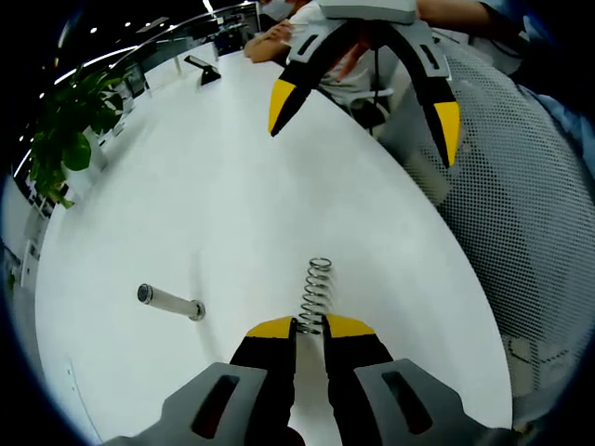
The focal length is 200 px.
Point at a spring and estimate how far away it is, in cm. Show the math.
Position in the image: (316, 295)
Edges: (304, 293), (331, 299)
Span in pixels = sqrt((331 - 304)^2 + (299 - 293)^2) = 28 px
Actual span ≈ 1.9 cm
Depth = focal length * actual span / span in pixels = 200 * 1.9 / 28 = 13.6 cm
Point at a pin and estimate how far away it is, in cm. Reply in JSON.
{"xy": [170, 300], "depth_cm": 9.5}
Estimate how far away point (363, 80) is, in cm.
63.3
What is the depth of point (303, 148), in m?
0.21
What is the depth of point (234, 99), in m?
0.32
